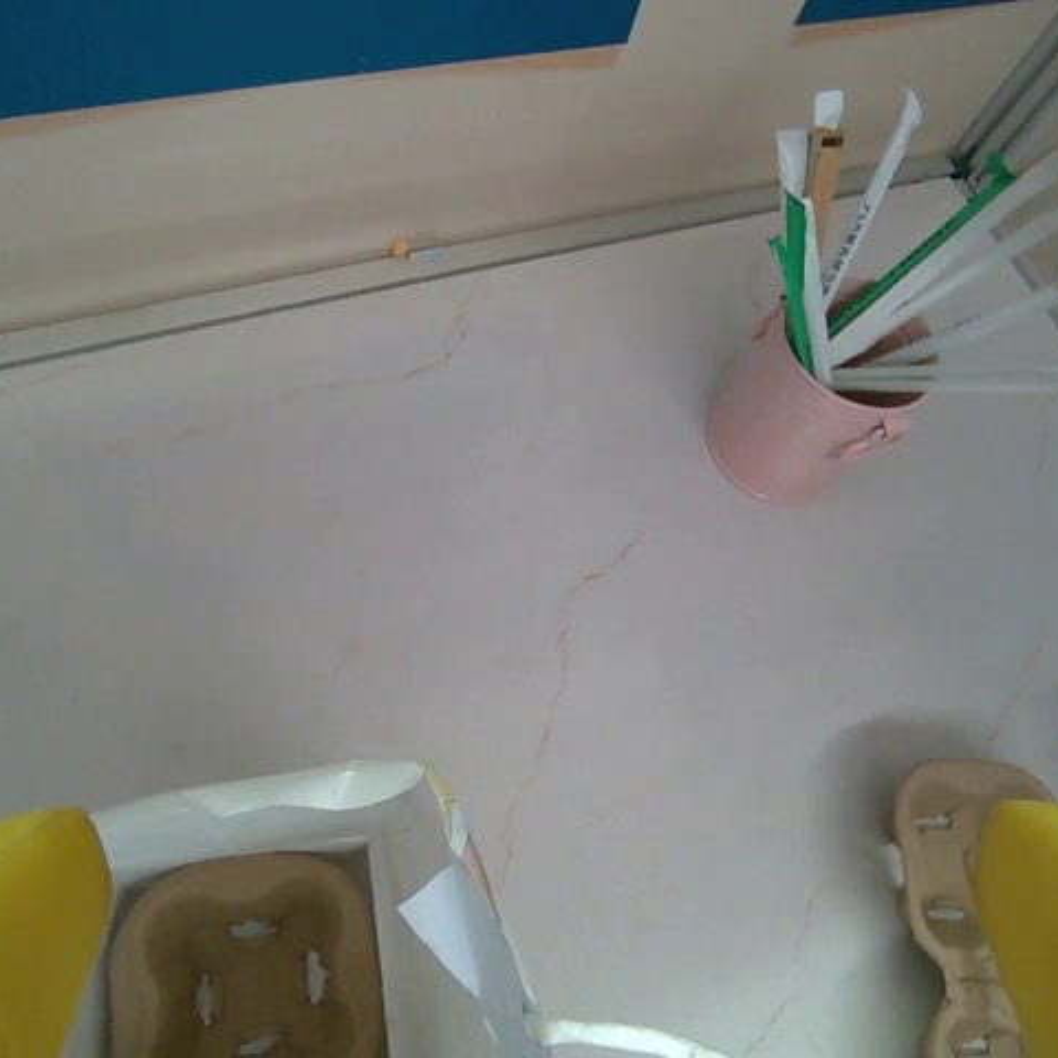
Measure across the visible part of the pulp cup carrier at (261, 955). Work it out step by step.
Actual size ≈ 11.1 cm
Edge pixels: (109, 962), (380, 950)
Apparent size = √((380 − 109)² + (962 − 950)²) = 271 px
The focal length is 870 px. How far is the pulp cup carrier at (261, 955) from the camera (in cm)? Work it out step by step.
Depth = focal length × actual size ÷ apparent size = 870 × 11.1 ÷ 271 = 35.6 cm
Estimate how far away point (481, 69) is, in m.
0.496
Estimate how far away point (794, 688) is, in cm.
50.7
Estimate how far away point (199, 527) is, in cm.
48.1
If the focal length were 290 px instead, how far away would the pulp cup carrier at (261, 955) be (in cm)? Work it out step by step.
Depth = focal length × actual size ÷ apparent size = 290 × 11.1 ÷ 271 = 11.9 cm
